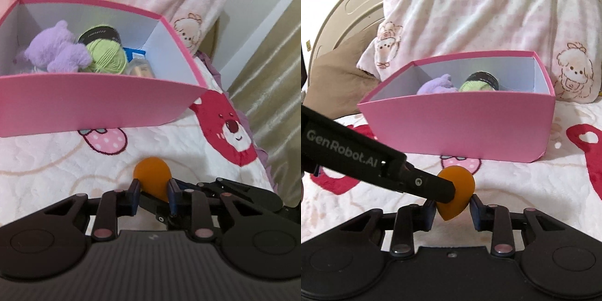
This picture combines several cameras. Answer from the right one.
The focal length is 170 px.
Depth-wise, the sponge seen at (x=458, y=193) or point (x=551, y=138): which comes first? the sponge seen at (x=458, y=193)
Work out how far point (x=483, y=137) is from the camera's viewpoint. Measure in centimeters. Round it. about 24cm
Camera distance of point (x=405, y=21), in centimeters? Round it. about 37cm
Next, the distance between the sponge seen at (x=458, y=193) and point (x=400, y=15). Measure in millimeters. about 498mm
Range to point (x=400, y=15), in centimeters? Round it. about 36cm
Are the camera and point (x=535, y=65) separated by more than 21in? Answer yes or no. no
